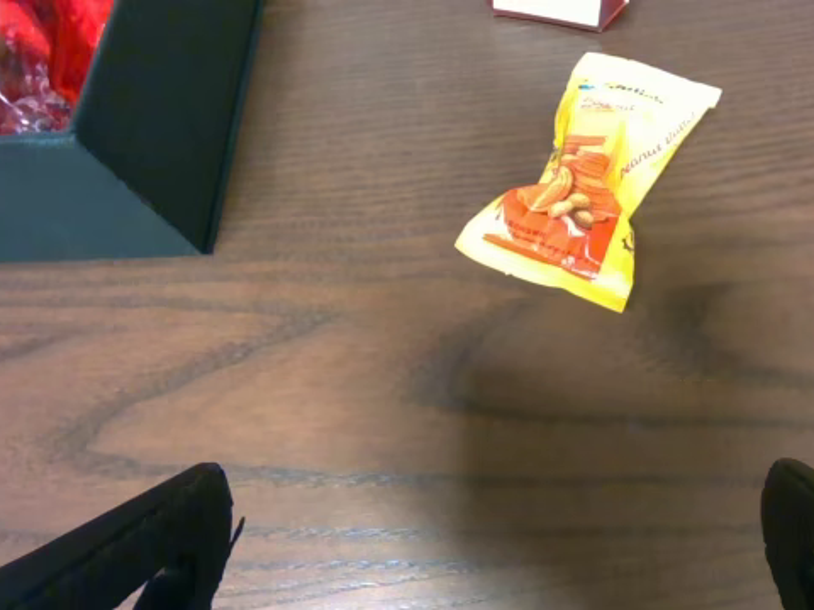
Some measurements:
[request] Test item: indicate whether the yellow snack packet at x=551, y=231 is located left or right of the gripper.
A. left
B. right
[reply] B
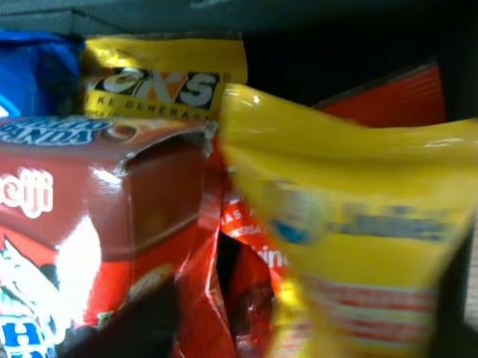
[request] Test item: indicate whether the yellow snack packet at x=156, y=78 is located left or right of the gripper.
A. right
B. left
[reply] B
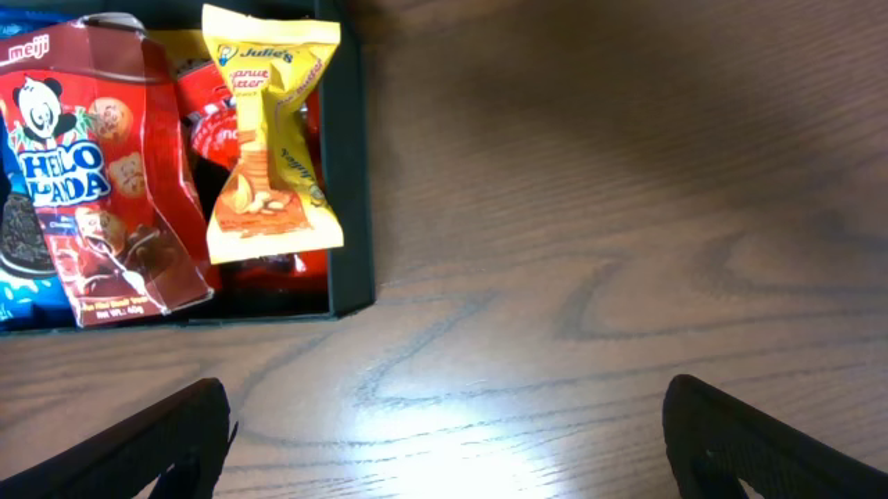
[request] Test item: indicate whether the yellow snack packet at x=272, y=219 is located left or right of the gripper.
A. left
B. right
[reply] A
